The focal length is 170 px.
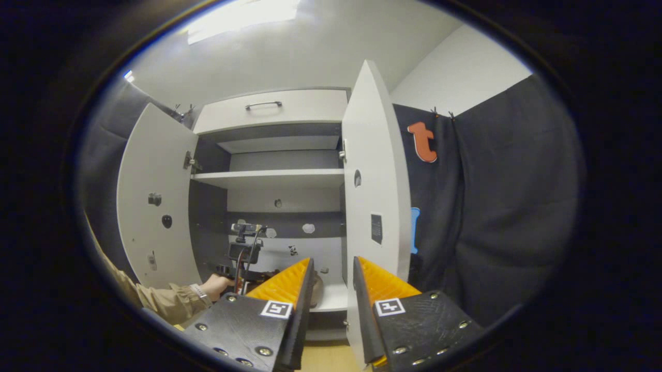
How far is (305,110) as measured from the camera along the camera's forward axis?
0.409m

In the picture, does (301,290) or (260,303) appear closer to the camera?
(260,303)

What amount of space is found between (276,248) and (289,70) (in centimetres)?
189.6

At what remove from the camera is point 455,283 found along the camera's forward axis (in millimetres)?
649

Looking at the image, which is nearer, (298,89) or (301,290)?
(301,290)

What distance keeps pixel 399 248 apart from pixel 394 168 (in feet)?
0.284

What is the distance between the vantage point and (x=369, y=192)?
22.0 centimetres

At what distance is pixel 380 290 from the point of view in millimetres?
86

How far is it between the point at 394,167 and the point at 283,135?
0.432m

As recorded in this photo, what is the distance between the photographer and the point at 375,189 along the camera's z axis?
0.655 ft

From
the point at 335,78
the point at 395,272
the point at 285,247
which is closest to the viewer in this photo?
the point at 395,272

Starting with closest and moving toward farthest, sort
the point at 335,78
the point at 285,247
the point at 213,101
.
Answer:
the point at 213,101 → the point at 285,247 → the point at 335,78

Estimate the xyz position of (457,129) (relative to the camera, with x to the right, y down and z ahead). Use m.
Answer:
(0.824, -0.449, 0.796)

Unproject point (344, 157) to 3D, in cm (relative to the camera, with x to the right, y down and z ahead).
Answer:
(3.0, -8.5, 38.0)

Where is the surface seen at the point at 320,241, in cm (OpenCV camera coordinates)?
(-4.5, 23.4, 64.2)

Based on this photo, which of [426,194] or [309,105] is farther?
[426,194]

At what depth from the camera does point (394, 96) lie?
1.669 metres

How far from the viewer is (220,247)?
1.692ft

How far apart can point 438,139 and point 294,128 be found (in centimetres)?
81.7

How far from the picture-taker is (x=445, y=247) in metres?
0.709

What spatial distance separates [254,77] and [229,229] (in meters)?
1.809

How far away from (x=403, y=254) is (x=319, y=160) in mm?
594

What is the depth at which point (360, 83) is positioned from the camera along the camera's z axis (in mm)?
229
